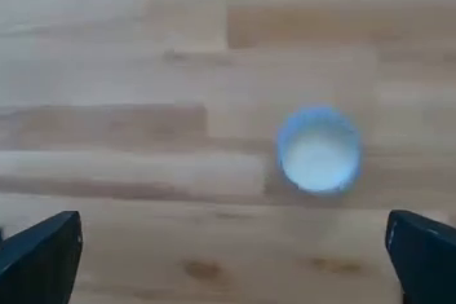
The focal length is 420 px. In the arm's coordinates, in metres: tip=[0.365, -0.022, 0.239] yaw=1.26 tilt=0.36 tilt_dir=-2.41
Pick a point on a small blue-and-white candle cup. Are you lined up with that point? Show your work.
Small blue-and-white candle cup: at (317, 142)
Where the gripper would land: (306, 127)
Offset right in the picture ≈ 0.008 m
Offset up in the picture ≈ -0.012 m
Picture right, in the arm's axes = (cos(yaw), sin(yaw)) = (cos(1.26), sin(1.26)) = (0.306, 0.952)
Picture up, in the arm's axes = (-sin(yaw), cos(yaw)) = (-0.952, 0.306)
Move = offset right × picture right + offset up × picture up = 0.008 × (0.306, 0.952) + (-0.012) × (-0.952, 0.306) = (0.014, 0.004) m
Goal = tip + move = (0.365, -0.022) + (0.014, 0.004) = (0.379, -0.018) m
Length of the move = √(0.014² + 0.004²) = 0.015 m
Lined up (within 0.02 m)? 0.015 < 0.02, so yes
